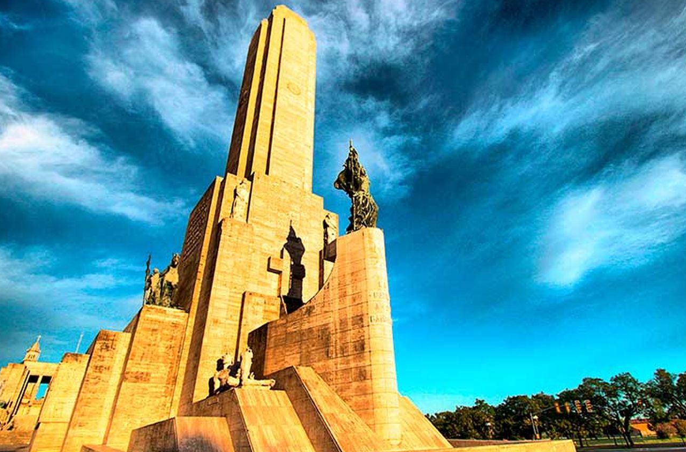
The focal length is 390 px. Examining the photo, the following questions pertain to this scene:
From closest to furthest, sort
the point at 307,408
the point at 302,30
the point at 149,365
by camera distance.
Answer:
the point at 307,408, the point at 149,365, the point at 302,30

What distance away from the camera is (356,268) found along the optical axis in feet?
47.1

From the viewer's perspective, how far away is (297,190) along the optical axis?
2822cm

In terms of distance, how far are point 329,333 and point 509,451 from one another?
7.11m

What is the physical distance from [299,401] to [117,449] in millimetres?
9896

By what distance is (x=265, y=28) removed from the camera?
123 ft

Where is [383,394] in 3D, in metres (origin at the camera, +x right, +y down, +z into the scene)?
(1.26, 5.24, 11.96)

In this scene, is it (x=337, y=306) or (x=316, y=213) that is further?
(x=316, y=213)

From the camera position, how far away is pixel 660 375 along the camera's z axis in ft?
141

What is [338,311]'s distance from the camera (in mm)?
14215

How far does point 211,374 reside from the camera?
19265 mm

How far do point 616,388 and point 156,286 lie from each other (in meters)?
49.9

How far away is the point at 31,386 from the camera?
55.9m

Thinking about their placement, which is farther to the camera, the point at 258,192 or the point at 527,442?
the point at 258,192

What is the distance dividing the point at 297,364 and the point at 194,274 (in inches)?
467

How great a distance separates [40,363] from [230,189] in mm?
36421

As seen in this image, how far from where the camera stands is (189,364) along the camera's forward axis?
67.4 feet

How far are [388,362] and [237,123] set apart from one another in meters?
27.4

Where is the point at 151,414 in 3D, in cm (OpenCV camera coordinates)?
(-940, 930, 1949)

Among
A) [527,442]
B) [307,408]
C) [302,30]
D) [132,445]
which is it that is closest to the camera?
[527,442]

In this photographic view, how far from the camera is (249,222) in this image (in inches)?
973

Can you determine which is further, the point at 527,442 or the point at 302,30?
the point at 302,30

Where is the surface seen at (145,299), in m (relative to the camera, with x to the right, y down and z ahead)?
(-12.32, 4.61, 25.01)
